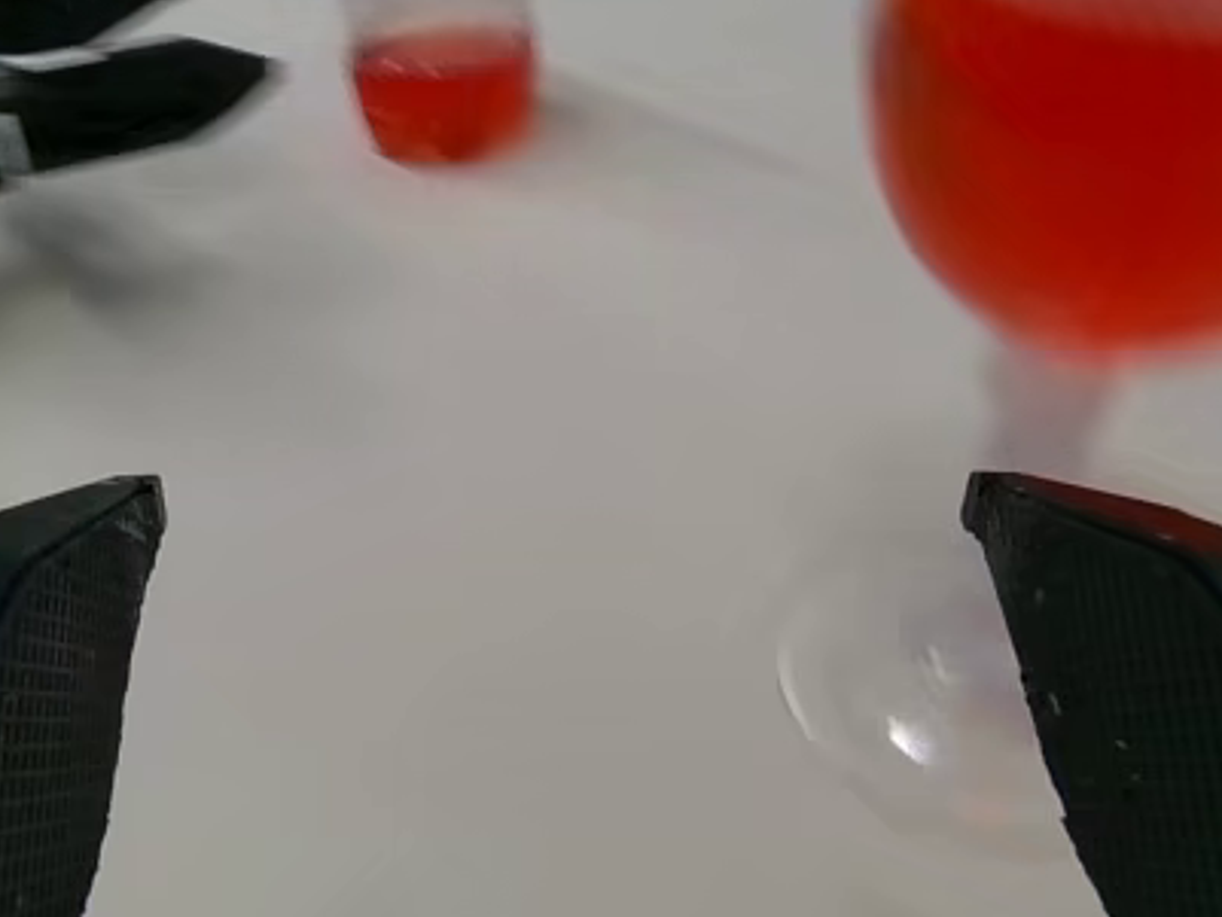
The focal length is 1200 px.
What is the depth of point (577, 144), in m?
0.41
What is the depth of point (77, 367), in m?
0.33
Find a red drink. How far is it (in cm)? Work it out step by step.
Position in the image: (449, 92)
Edge pixels: (361, 95), (531, 95)
Apparent span = 531 - 361 = 170 px
Actual span: about 5.5 cm
Depth = focal length * actual span / apparent span = 1200 * 5.5 / 170 = 38.8 cm
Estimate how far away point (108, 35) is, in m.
0.37
